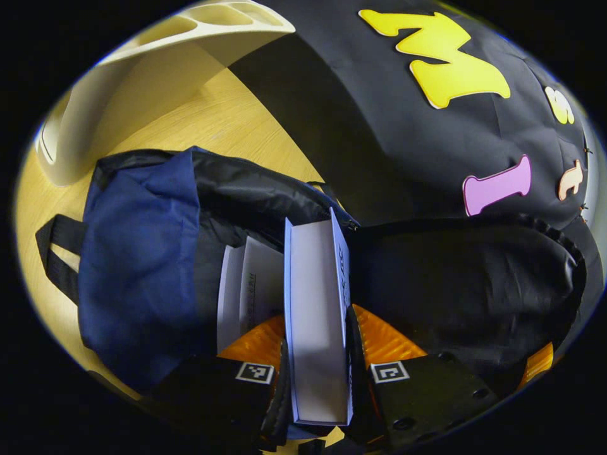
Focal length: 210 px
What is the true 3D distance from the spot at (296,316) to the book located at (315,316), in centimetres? ~1.2 centimetres
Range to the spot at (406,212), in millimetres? ~502 millimetres
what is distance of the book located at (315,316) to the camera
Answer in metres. ~0.108 metres
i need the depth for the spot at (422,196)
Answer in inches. ~17.5 inches
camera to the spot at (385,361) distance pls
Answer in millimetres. ~67 millimetres
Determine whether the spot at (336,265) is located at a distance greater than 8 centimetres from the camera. yes
